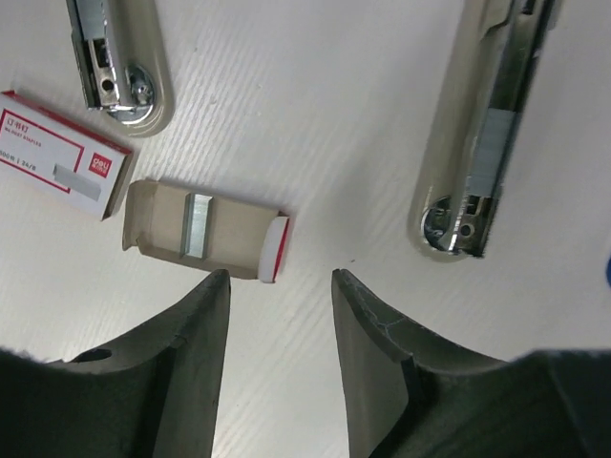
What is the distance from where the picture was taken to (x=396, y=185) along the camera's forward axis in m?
0.208

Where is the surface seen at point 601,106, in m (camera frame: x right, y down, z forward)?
(0.135, -0.056, 0.194)

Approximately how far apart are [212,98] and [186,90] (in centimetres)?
1.3

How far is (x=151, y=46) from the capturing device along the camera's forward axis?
0.628ft

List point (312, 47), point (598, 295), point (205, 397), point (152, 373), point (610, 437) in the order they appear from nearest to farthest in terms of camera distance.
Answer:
point (610, 437), point (152, 373), point (205, 397), point (312, 47), point (598, 295)

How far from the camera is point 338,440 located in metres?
0.256

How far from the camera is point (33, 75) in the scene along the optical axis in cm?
20.0

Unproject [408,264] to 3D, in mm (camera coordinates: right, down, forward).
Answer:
(54, 19, 220)

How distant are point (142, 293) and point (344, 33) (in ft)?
0.570

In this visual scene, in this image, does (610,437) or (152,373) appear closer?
(610,437)

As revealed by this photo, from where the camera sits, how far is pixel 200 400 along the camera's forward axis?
3.62 inches

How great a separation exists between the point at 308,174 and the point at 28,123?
0.141 m

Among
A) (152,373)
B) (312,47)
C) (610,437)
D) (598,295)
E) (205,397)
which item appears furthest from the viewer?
(598,295)

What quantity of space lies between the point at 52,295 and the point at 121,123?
0.374 ft

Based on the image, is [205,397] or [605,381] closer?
[605,381]

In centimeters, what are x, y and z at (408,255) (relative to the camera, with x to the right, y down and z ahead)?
(5.3, 1.4, 21.8)

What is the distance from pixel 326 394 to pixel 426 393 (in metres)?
0.210

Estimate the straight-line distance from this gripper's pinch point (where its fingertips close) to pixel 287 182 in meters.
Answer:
0.073

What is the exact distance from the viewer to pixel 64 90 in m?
0.201

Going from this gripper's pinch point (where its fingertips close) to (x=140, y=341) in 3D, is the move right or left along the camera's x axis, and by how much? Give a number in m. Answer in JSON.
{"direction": "left", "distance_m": 0.024}

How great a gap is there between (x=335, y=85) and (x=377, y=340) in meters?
0.144

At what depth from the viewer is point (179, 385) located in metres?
0.073

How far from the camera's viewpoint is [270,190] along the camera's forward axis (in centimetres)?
21.2

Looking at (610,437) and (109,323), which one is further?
(109,323)

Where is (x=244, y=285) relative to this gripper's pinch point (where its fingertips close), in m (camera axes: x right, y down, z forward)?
(-0.024, 0.014, 0.079)

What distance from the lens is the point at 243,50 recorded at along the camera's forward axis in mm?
193

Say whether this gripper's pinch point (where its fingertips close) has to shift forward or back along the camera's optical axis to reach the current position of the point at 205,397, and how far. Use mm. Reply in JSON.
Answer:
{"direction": "back", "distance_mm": 50}
